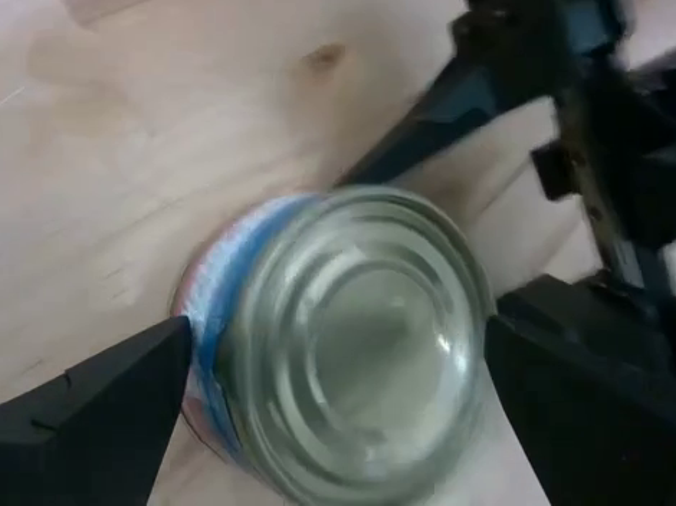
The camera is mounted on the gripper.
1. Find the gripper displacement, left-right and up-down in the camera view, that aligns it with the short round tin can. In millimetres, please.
For the TCP to aim directly at the short round tin can, the required in-plane correction is 2 mm left and 6 mm up.
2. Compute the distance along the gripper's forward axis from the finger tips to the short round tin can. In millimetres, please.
In the pointing direction, the distance still to close between the jaws and the short round tin can is 7 mm.
